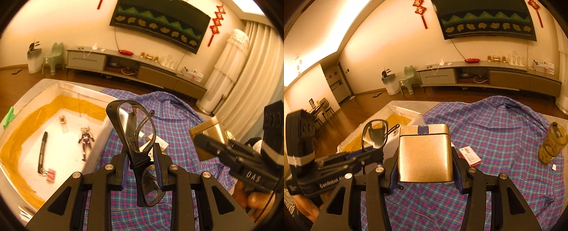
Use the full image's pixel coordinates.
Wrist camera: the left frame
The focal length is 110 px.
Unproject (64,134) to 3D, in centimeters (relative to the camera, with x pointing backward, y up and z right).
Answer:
(-27.6, -5.2, -23.2)

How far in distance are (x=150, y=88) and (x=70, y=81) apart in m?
1.271

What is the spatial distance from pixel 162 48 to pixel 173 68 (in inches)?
14.47

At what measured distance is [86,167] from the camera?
0.150m

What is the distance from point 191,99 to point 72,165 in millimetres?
1974

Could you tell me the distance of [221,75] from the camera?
132.6cm

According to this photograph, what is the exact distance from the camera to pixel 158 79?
145.4 cm

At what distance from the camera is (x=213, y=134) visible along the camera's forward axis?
11.5 centimetres

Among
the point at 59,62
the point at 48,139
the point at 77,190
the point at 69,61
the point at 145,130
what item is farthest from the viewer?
the point at 59,62

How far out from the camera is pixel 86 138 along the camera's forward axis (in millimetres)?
283

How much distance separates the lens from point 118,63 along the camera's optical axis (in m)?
1.552

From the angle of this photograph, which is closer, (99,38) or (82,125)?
(82,125)

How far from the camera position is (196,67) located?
1.637 meters

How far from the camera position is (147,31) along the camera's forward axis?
1204mm

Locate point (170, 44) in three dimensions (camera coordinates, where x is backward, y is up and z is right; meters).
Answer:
(-1.411, 1.157, 0.477)

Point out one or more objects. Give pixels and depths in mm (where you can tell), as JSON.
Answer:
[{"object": "small clear vial", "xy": [63, 123]}, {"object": "plaid cloth", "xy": [177, 128], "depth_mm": 455}, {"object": "pink binder clip", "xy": [50, 175]}, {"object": "black marker", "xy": [42, 151]}, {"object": "white container", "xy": [105, 135]}, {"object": "gold tin", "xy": [206, 133], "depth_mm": 122}]

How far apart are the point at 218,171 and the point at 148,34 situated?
5.843 feet

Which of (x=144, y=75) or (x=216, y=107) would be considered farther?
(x=216, y=107)
